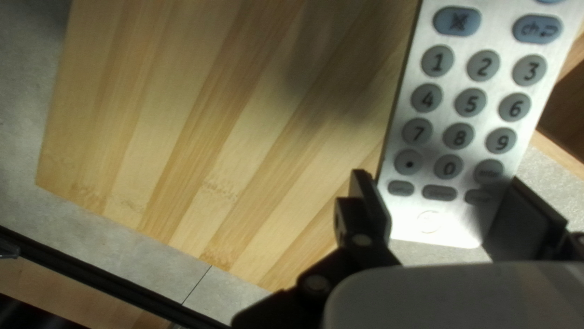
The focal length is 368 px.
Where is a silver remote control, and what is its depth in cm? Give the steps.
Pixel: (450, 147)
Edge pixels: (398, 94), (533, 130)
Size in the image = sqrt((533 - 398)^2 + (130 - 94)^2) = 140 px
Physical size: about 4.8 cm
Depth = focal length * physical size / size in the image = 368 * 4.8 / 140 = 12.6 cm
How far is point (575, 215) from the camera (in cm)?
39.1
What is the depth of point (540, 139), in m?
0.203
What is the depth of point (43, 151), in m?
0.206
